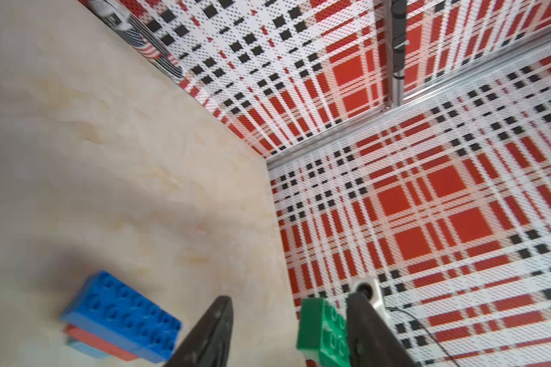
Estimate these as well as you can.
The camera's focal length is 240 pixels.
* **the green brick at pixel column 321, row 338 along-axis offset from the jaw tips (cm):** 3
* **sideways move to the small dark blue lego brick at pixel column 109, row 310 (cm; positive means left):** 14
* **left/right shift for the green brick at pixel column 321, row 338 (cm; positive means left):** -2
